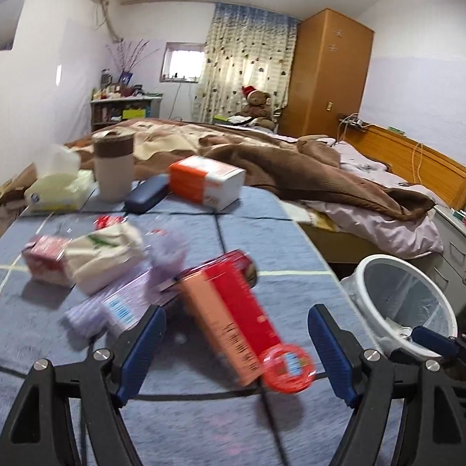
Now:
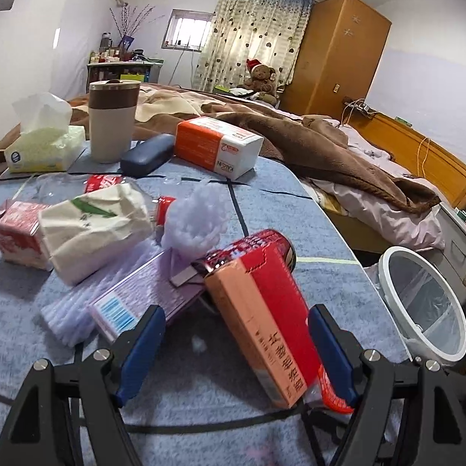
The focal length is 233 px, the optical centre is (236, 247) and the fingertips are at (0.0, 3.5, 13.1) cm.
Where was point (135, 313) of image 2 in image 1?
[131, 307]
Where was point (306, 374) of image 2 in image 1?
[260, 360]
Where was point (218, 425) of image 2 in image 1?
[189, 396]
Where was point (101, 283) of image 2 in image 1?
[110, 292]
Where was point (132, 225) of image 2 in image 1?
[130, 252]
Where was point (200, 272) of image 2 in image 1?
[176, 282]
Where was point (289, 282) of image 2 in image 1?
[242, 288]
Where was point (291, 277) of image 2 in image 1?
[245, 285]
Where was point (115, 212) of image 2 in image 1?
[117, 243]
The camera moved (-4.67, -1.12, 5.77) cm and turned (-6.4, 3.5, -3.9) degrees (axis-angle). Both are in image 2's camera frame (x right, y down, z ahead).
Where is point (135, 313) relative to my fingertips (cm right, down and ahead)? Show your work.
Same point in image 1: (131, 307)
Lens distortion: large, but it has little effect on this depth
Corrected for the turn = (131, 307) rotated by (6.4, -3.5, 3.9) degrees = (113, 274)
Disparity in y = 274 − 313 = -39 px
Pixels from centre = 274 − 247 = 27 px
Depth = (focal length × move down − pixels from centre × move ahead) / disparity = (233 × (-1.12) − 27 × 5.77) / (-39) = (-260.96 − 155.79) / (-39) = -416.75 / (-39) = 10.7 cm
Right of the camera ≈ -5.1 cm
Down from the camera ≈ 3.3 cm
From the fingertips = (right, down, depth) − fingertips = (-5.1, 3.3, 10.7) − (0.0, 3.5, 13.1) = (-5.1, -0.2, -2.4) cm
Between the fingers? no
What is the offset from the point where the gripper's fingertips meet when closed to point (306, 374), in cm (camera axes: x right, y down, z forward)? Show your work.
Same point in image 1: (260, 360)
Lens distortion: too large to triangulate
Depth by eye ≈ 14.2 cm
Right of the camera ≈ 5.0 cm
Down from the camera ≈ 9.1 cm
From the fingertips = (right, down, depth) − fingertips = (5.0, 9.1, 14.2) − (0.0, 3.5, 13.1) = (5.0, 5.6, 1.1) cm
Between the fingers? no
